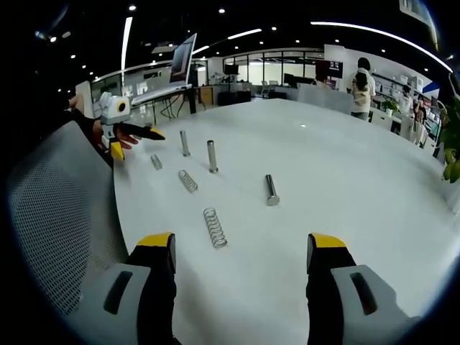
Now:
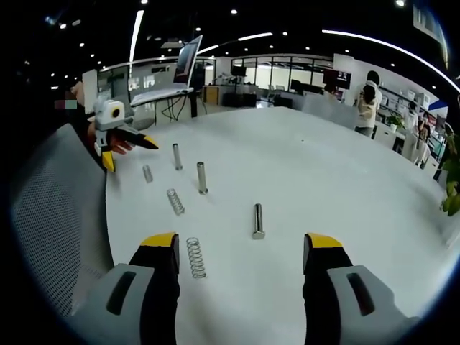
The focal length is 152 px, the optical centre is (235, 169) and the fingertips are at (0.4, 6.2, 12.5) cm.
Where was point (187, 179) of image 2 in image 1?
[196, 162]
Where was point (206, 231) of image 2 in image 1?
[221, 204]
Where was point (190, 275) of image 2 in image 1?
[210, 245]
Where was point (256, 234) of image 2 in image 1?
[271, 199]
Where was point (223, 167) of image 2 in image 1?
[230, 150]
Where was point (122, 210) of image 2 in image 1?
[133, 196]
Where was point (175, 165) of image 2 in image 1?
[183, 152]
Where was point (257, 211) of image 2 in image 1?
[268, 180]
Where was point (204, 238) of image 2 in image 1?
[220, 210]
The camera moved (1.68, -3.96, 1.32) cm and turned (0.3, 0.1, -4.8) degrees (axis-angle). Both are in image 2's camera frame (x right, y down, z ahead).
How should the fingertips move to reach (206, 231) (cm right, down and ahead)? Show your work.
Same point in image 1: (221, 204)
Lens distortion: too large to triangulate
Estimated depth ≈ 19.9 cm
Right of the camera ≈ -4.1 cm
Down from the camera ≈ 8.7 cm
Offset = (right, down, depth) − fingertips = (-4.1, 8.7, 19.9) − (0.4, 6.2, 12.5) = (-4.5, 2.5, 7.4) cm
Between the fingers? no
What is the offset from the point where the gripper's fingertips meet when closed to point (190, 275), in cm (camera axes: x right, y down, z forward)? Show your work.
Same point in image 1: (210, 245)
Lens distortion: too large to triangulate
Estimated depth ≈ 14.2 cm
Right of the camera ≈ -5.3 cm
Down from the camera ≈ 12.5 cm
Offset = (right, down, depth) − fingertips = (-5.3, 12.5, 14.2) − (0.4, 6.2, 12.5) = (-5.7, 6.3, 1.7) cm
Between the fingers? no
